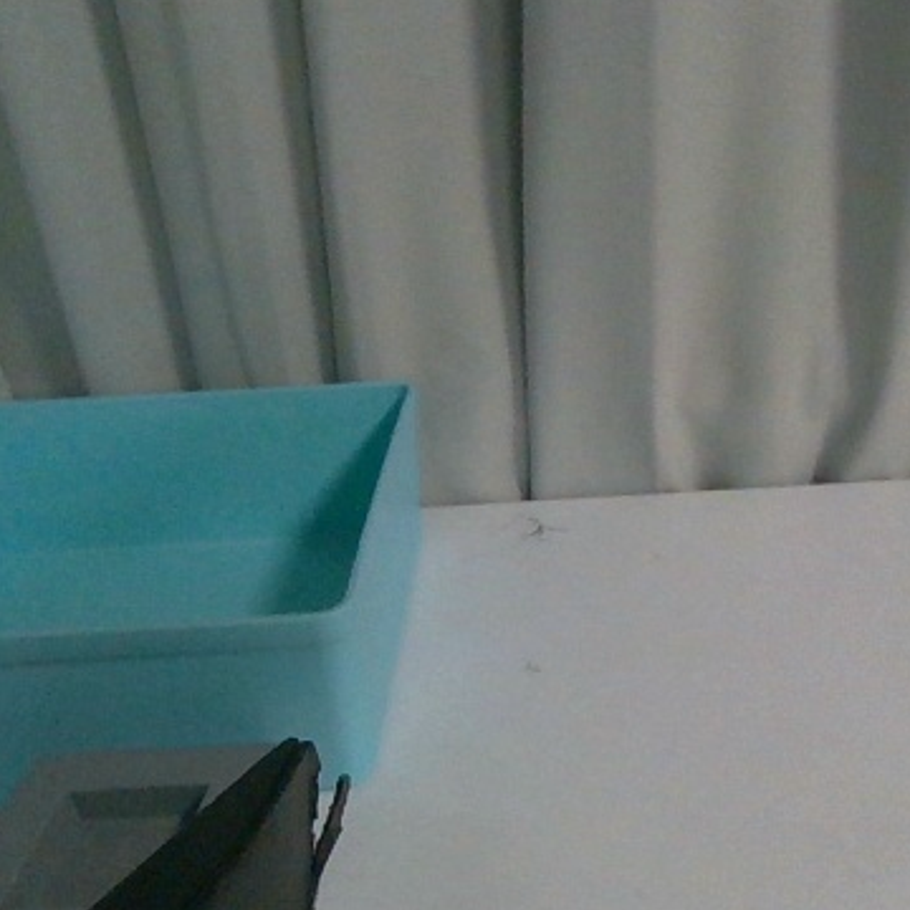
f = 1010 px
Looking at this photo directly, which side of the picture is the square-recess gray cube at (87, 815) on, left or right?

left

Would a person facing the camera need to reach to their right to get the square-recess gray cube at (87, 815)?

yes

